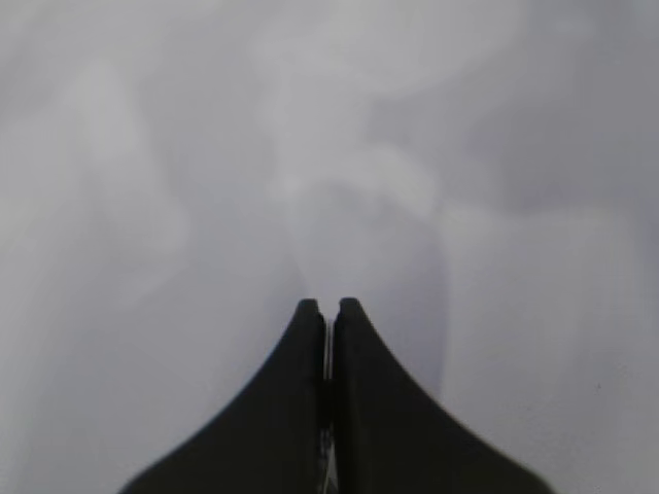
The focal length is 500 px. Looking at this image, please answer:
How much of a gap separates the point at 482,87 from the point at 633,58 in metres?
0.076

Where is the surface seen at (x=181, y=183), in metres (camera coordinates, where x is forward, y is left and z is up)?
(0.328, 0.097, 0.029)

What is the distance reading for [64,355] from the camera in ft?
1.038

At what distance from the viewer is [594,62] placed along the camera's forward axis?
10.68 inches

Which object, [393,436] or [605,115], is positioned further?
[605,115]

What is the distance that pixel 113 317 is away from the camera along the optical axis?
31.5cm

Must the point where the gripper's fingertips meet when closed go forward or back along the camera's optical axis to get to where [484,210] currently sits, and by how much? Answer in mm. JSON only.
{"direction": "forward", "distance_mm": 144}

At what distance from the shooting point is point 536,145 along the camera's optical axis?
268mm

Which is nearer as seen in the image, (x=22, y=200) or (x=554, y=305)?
(x=554, y=305)

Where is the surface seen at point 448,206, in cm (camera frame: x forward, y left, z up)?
(27.1, -6.2, 1.2)

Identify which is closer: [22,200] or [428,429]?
[428,429]

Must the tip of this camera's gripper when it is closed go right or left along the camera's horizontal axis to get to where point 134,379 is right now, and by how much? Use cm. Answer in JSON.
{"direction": "left", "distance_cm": 11.5}

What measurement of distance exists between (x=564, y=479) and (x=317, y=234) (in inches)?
6.53

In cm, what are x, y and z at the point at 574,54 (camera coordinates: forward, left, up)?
(27.6, -13.1, 9.5)

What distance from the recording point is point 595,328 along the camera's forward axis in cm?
23.1

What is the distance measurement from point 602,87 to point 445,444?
0.844ft

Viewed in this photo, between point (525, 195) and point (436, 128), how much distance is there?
0.062m

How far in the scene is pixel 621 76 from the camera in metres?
0.265

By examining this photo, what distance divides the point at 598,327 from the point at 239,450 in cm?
21.3

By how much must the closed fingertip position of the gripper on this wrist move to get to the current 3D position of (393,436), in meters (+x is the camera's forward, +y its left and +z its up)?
(-0.054, -0.009, -0.002)

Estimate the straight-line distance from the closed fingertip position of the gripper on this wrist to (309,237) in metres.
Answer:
0.170

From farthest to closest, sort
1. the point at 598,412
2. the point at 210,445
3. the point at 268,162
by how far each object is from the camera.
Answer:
the point at 268,162, the point at 598,412, the point at 210,445

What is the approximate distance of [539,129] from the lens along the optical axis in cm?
27.0

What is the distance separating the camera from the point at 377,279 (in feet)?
0.888

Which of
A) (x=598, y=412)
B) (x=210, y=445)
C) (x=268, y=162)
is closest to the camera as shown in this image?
(x=210, y=445)

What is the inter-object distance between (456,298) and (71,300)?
0.242 m

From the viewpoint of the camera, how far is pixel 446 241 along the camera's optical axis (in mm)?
265
